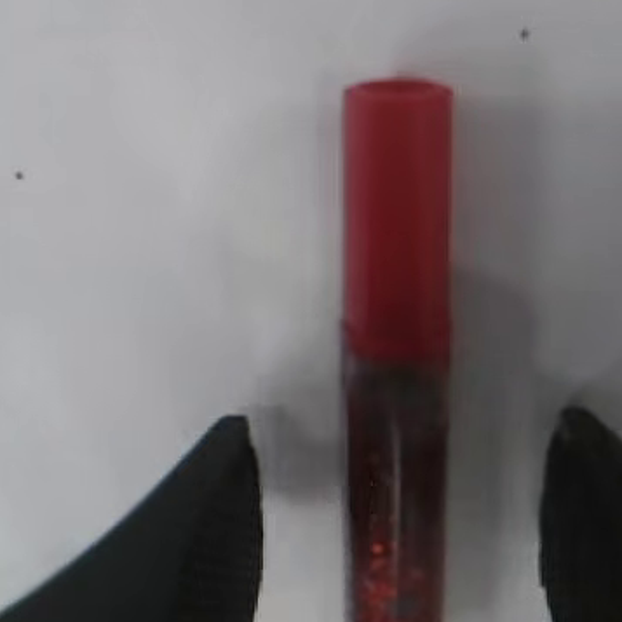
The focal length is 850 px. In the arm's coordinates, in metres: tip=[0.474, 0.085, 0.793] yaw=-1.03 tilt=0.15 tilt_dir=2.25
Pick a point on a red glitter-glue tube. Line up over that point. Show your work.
Red glitter-glue tube: at (398, 396)
Where the gripper would land: (396, 437)
Error right in the picture ≈ 0.001 m
Error up in the picture ≈ 0.015 m
Picture right, in the arm's axes = (cos(yaw), sin(yaw)) = (cos(-1.03), sin(-1.03)) = (0.515, -0.857)
Picture up, in the arm's axes = (-sin(yaw), cos(yaw)) = (0.857, 0.515)
Move = error right × picture right + error up × picture up = 0.001 × (0.515, -0.857) + 0.015 × (0.857, 0.515) = (0.013, 0.007) m
New position = tip + move = (0.474, 0.085) + (0.013, 0.007) = (0.487, 0.092) m
Length of the move = √(0.013² + 0.007²) = 0.015 m
Lined up before moving (within 0.02 m)? 0.015 < 0.02, so yes
